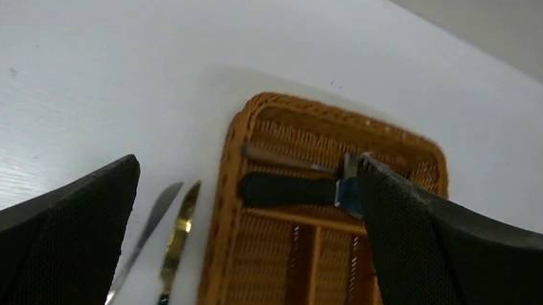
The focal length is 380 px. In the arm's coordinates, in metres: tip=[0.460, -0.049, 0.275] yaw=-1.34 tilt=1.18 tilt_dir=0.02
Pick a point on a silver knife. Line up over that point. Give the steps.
Silver knife: at (162, 204)
Spot straight below the gripper: (142, 193)
Error right in the image ≈ 0.020 m
Error up in the image ≈ -0.011 m
Image right, in the arm's axes = (cos(yaw), sin(yaw)) = (cos(-1.34), sin(-1.34)) = (0.229, -0.973)
Image up, in the arm's axes = (-sin(yaw), cos(yaw)) = (0.973, 0.229)
Move = error right × image right + error up × image up = 0.020 × (0.229, -0.973) + (-0.011) × (0.973, 0.229) = (-0.006, -0.022) m
New position = tip + move = (0.460, -0.049) + (-0.006, -0.022) = (0.454, -0.071) m
Distance to move = √((-0.006)² + (-0.022)²) = 0.023 m
Already lined up (within 0.02 m)? 0.023 ≥ 0.02, so no
